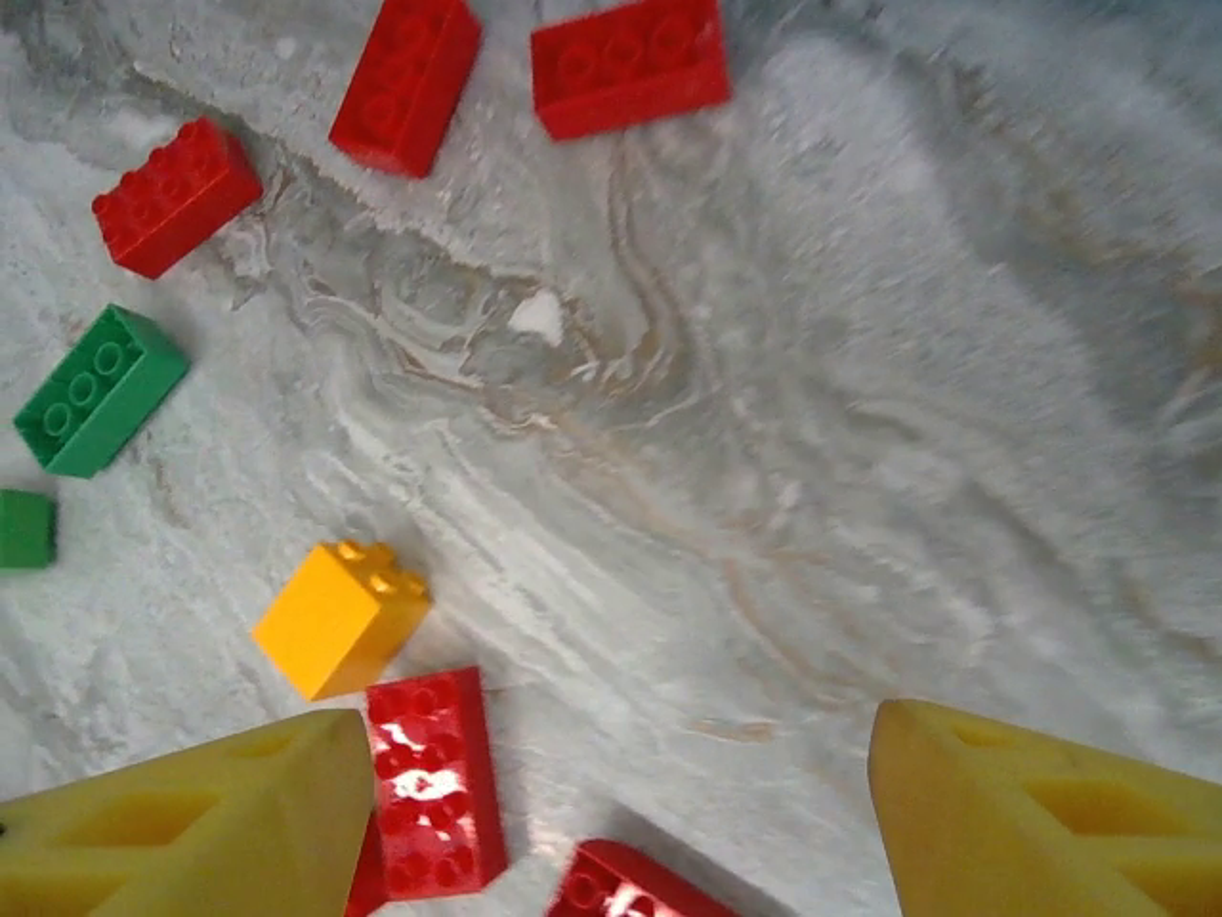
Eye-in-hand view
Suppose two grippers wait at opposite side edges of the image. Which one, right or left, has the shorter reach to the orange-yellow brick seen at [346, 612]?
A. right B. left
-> B
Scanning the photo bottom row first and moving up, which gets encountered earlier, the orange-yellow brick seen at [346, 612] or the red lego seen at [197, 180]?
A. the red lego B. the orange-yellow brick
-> B
